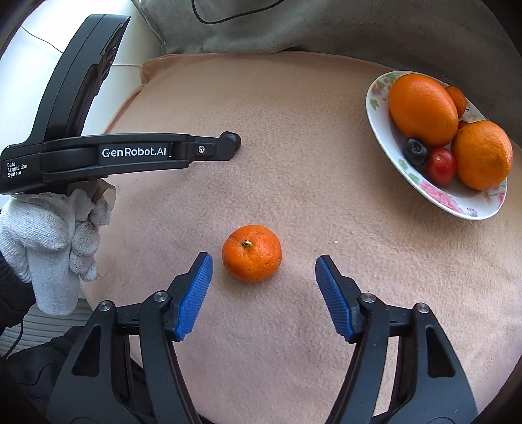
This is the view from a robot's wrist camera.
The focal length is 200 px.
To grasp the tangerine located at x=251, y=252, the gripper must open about 3.9 centimeters.
